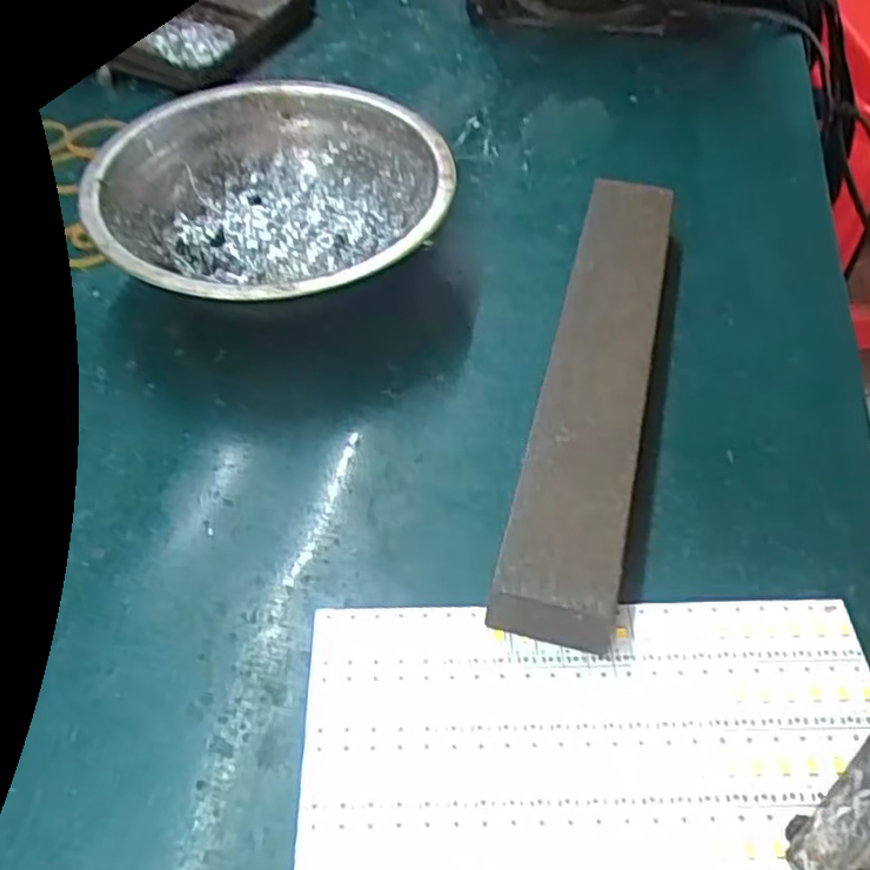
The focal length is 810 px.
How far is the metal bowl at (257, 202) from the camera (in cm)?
30.1
